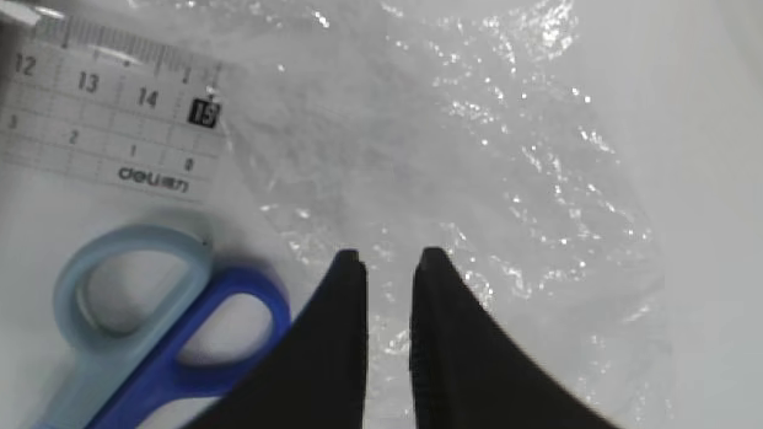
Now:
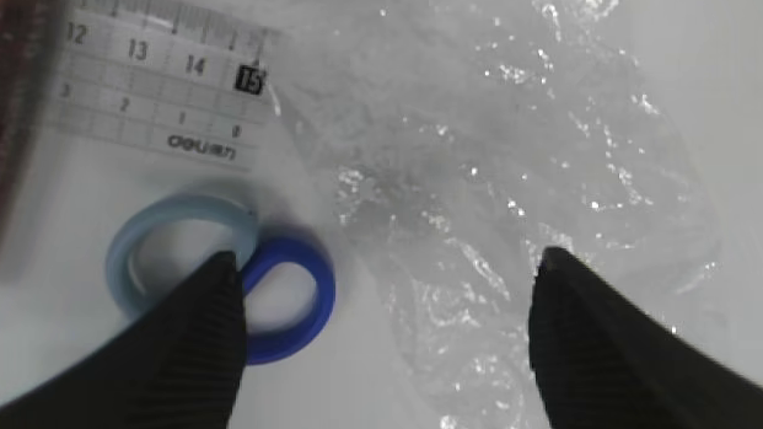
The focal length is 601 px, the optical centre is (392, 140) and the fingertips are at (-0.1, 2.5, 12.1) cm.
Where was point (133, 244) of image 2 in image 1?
[83, 274]
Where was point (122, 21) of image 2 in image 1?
[72, 53]
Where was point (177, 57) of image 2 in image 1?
[129, 89]
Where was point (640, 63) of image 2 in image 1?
[592, 101]
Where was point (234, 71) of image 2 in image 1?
[187, 105]
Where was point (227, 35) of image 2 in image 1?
[181, 68]
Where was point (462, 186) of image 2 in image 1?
[414, 221]
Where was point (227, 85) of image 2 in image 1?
[181, 118]
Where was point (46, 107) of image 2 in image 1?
out of view
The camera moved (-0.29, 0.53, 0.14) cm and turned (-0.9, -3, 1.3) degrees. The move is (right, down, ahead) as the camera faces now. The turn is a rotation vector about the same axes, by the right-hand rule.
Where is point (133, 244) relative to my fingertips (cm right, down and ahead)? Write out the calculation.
Match in image 1: (83, 274)
Lens distortion: small
Corrected for the turn = (83, 274) rotated by (0.9, 3, -1.3) degrees = (126, 267)
Disparity in y = 267 − 244 = 23 px
Pixels from centre = 267 − 140 = 127 px
Depth = (focal length × move down − pixels from centre × move ahead) ÷ disparity = (601 × 0.53 − 127 × 0.14) ÷ 23 = (318.53 − 17.78) ÷ 23 = 300.75 ÷ 23 = 13.1 cm
Right of the camera = (x − centre x) × depth ÷ focal length = (133 − 392) × 13.1 ÷ 601 = -5.6 cm
Down from the camera = (y − centre y) × depth ÷ focal length = (244 − 140) × 13.1 ÷ 601 = 2.3 cm
Offset = (right, down, depth) − fingertips = (-5.6, 2.3, 13.1) − (-0.1, 2.5, 12.1) = (-5.5, -0.2, 1.0) cm
Between the fingers? no
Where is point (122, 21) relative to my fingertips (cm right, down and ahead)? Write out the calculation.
Match in image 1: (72, 53)
Lens distortion: small
Corrected for the turn = (72, 53) rotated by (0.9, 3, -1.3) degrees = (109, 52)
Disparity in y = 52 − 21 = 31 px
Pixels from centre = 52 − 140 = -88 px
Depth = (focal length × move down − pixels from centre × move ahead) ÷ disparity = (601 × 0.53 − (-88) × 0.14) ÷ 31 = (318.53 − (-12.32)) ÷ 31 = 330.85 ÷ 31 = 10.7 cm
Right of the camera = (x − centre x) × depth ÷ focal length = (122 − 392) × 10.7 ÷ 601 = -4.8 cm
Down from the camera = (y − centre y) × depth ÷ focal length = (21 − 140) × 10.7 ÷ 601 = -2.1 cm
Offset = (right, down, depth) − fingertips = (-4.8, -2.1, 10.7) − (-0.1, 2.5, 12.1) = (-4.7, -4.6, -1.4) cm
Between the fingers? no
